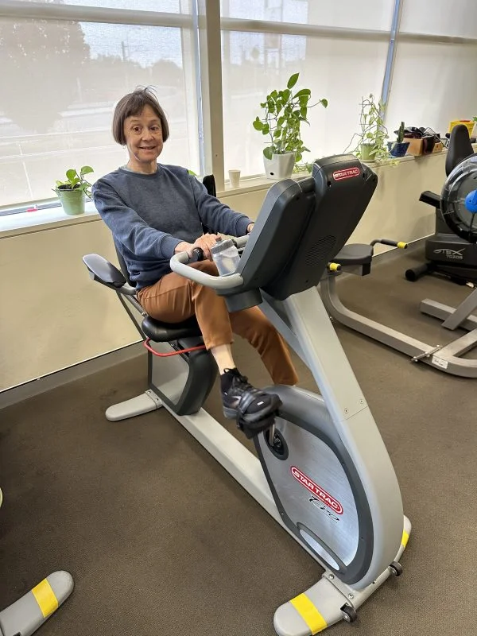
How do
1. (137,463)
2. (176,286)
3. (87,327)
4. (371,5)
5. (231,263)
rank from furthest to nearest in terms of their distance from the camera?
(371,5) → (87,327) → (137,463) → (176,286) → (231,263)

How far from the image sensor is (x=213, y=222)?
6.12ft

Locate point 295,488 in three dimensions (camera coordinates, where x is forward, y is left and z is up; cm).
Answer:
(143, -18, -55)

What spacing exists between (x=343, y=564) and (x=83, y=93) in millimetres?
2380

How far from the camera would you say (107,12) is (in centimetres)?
219

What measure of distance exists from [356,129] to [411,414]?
2614 mm

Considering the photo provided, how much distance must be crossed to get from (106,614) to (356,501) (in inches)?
33.7

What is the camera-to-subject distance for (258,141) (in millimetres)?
3117

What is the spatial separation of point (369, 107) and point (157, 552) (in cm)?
365

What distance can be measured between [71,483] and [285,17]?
121 inches

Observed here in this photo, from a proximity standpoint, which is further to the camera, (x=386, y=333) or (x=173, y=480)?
(x=386, y=333)

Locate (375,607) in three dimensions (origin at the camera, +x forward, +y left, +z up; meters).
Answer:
(1.36, -0.42, -0.90)

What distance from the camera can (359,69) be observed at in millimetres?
3543

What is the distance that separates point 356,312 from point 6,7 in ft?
8.45

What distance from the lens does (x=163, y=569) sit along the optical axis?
148 centimetres

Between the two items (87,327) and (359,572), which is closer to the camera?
(359,572)

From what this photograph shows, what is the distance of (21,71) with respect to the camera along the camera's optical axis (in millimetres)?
2041

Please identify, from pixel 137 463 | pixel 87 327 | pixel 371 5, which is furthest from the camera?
pixel 371 5

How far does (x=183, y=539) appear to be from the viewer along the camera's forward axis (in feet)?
5.17

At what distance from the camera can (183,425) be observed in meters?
2.08

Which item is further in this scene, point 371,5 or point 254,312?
point 371,5

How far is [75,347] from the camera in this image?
244 centimetres

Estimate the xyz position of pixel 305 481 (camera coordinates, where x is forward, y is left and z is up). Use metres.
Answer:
(1.36, -0.21, -0.50)
